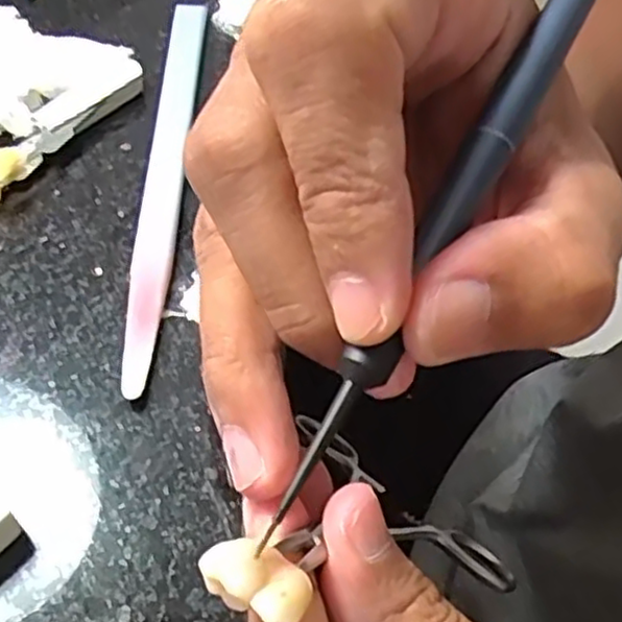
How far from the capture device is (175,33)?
0.756 ft

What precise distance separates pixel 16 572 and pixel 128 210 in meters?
0.094

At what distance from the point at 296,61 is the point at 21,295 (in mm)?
97

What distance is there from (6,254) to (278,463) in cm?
9.4

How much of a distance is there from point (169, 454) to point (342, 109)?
0.079 meters

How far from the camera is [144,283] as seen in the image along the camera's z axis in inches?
6.79

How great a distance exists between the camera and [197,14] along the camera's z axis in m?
0.236

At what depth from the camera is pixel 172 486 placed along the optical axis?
14.6cm

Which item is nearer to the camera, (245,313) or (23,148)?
(245,313)

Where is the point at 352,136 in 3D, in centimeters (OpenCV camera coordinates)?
(0.5, -2.3, 10.6)

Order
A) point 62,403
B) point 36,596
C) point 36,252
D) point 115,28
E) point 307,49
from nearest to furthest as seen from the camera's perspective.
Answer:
point 307,49 < point 36,596 < point 62,403 < point 36,252 < point 115,28

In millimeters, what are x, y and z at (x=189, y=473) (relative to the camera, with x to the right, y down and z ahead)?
(-25, 33, 148)

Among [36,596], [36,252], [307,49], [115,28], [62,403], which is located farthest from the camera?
[115,28]

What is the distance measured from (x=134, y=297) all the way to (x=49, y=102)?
0.218ft

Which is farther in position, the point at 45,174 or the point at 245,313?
the point at 45,174

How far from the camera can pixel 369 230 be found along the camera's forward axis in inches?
4.30

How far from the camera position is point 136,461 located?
14.8 cm

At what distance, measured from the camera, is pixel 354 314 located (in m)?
0.114

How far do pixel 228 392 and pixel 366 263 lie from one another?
3.6cm

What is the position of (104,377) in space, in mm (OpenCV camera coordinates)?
(-45, 15, 159)

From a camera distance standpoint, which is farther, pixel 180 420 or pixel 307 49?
pixel 180 420

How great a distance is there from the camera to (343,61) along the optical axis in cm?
10.4

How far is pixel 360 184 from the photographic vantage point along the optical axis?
0.108 metres
